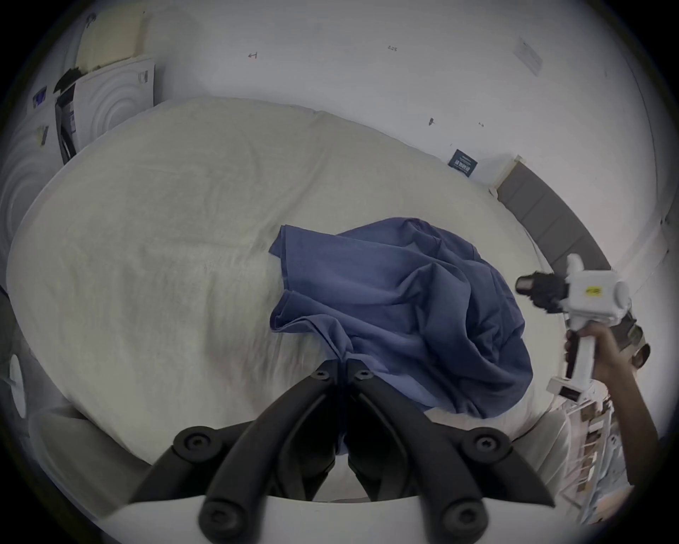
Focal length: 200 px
How far from the camera would you say the surface at x=246, y=410 is?
Answer:
13.3 cm or so.
Range to the surface at x=442, y=173?
Answer:
Maybe 71.0 cm.
In this picture, how far from the camera is the surface at x=450, y=130?
Answer:
The depth is 81.4 cm.
Tell which is farther away: the surface at x=367, y=401 or the surface at x=248, y=153.
Answer:
I think the surface at x=248, y=153.
Looking at this photo, what's the depth of the surface at x=321, y=188?
Answer:
Maybe 33.2 cm.
What distance separates the surface at x=243, y=304 from the camera?
Answer:
18.4 cm, roughly.
Judging from the image, how far is the surface at x=367, y=401 from the surface at x=450, y=130?
Answer:
Close to 125.9 cm.
